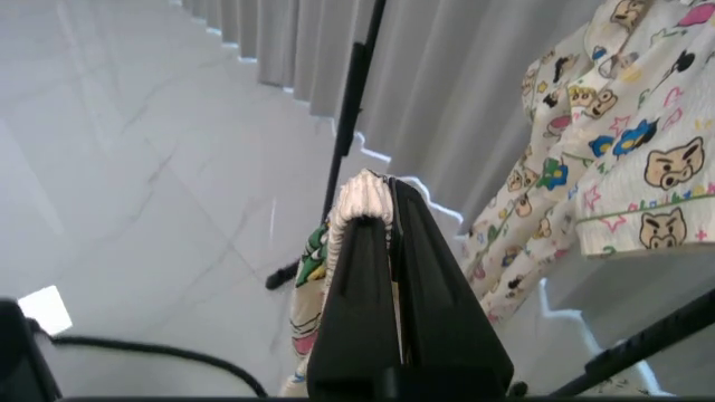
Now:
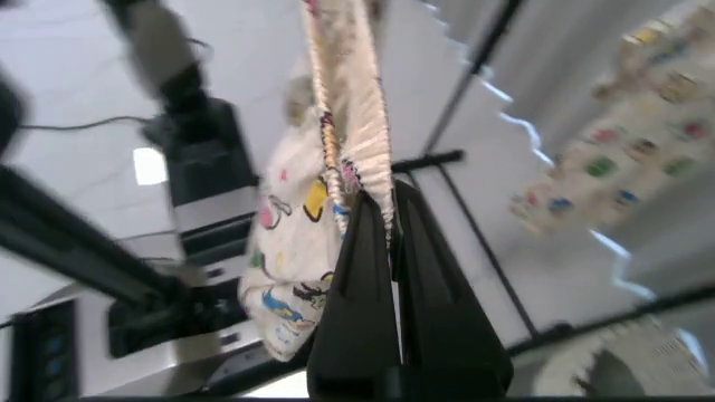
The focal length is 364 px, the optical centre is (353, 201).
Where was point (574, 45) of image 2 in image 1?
[430, 101]
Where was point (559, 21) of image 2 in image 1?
[409, 83]
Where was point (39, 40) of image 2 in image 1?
out of view
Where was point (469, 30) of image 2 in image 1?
[332, 105]
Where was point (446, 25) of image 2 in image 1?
[308, 104]
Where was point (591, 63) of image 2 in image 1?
[450, 114]
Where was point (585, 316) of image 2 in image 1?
[534, 364]
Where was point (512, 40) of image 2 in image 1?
[373, 107]
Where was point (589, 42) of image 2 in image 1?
[442, 97]
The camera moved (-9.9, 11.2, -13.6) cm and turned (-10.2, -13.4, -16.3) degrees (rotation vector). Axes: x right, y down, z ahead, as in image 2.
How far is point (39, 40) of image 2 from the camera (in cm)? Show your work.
In image 1: out of view, so can't triangulate
Estimated depth ≈ 133.7 cm
